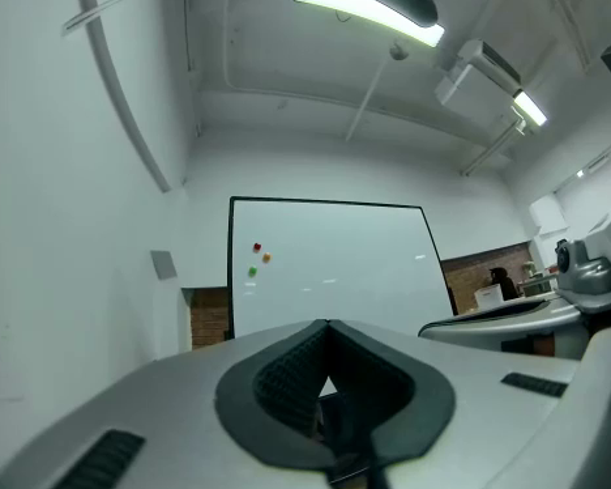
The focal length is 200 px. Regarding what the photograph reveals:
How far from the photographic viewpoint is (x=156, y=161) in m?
1.097

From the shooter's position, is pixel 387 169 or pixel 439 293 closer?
pixel 439 293

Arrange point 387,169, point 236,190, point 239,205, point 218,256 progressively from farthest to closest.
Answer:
point 387,169 > point 236,190 > point 218,256 > point 239,205

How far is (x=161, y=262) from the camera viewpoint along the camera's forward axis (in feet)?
3.997

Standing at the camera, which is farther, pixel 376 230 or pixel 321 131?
pixel 321 131

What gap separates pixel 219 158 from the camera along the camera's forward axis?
1.756 meters

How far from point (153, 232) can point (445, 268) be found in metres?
2.816

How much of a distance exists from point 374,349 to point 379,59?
237.7 centimetres

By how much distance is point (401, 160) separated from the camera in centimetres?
230.4

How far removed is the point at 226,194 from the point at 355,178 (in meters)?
1.314

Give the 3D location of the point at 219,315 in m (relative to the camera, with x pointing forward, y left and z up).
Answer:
(1.450, 0.660, -0.552)

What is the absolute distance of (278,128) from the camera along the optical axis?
6.608 ft

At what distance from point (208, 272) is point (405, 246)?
53.66 inches

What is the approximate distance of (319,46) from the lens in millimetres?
1291

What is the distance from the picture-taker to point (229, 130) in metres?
1.898

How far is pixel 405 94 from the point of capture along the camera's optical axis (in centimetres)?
177.1

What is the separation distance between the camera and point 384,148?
91.00 inches

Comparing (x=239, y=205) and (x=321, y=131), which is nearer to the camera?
(x=239, y=205)

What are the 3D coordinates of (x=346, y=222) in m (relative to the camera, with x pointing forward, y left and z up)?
(0.987, -0.210, 0.110)

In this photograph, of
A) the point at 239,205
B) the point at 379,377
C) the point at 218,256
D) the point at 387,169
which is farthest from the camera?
the point at 387,169

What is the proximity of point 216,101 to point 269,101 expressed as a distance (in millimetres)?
538

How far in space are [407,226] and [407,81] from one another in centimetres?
187.0

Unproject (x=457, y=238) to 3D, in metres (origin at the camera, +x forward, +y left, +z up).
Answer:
(2.013, -1.856, 0.040)
